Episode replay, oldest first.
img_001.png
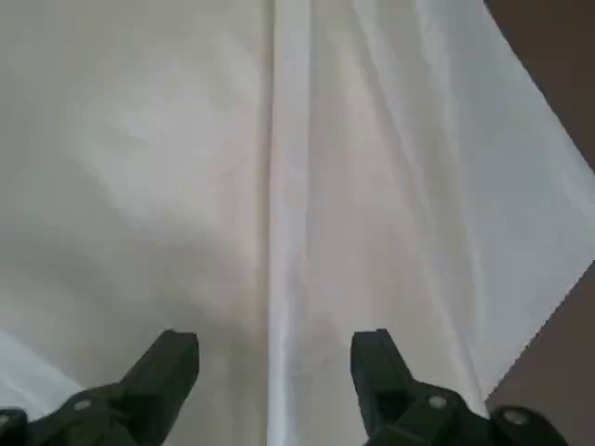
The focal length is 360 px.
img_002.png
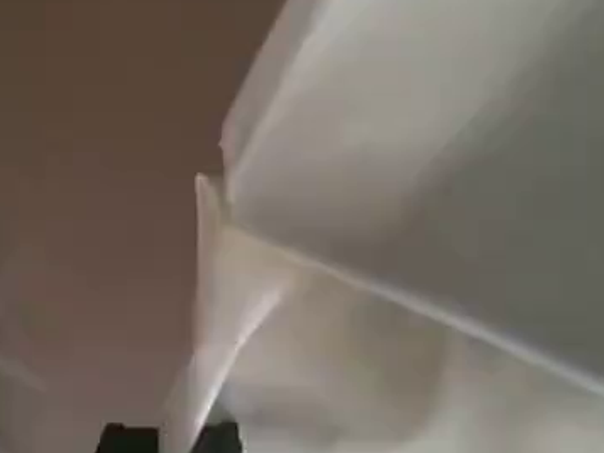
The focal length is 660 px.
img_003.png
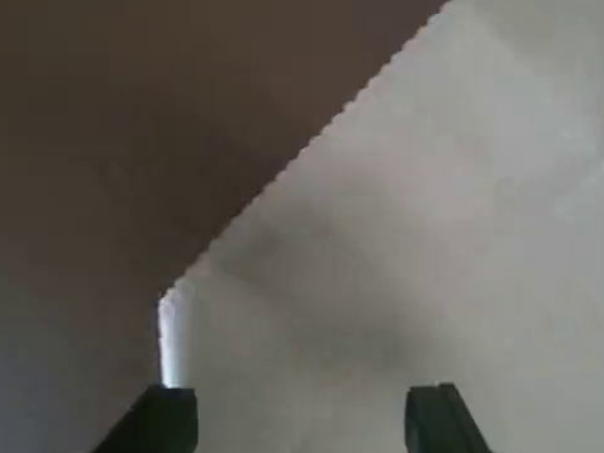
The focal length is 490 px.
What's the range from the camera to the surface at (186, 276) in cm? 21.1
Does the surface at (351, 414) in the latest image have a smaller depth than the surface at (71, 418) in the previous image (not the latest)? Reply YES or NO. YES.
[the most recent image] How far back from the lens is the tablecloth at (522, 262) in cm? 19.3
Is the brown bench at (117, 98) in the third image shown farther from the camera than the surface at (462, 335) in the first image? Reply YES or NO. NO.
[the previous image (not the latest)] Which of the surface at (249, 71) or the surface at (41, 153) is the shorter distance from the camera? surface at (249, 71)
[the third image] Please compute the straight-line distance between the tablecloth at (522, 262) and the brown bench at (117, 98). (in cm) 17.7
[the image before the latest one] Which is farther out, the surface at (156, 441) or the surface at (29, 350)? surface at (29, 350)
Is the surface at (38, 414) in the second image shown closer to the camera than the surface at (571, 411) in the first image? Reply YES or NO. NO.
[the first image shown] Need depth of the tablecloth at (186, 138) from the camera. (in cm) 19.8
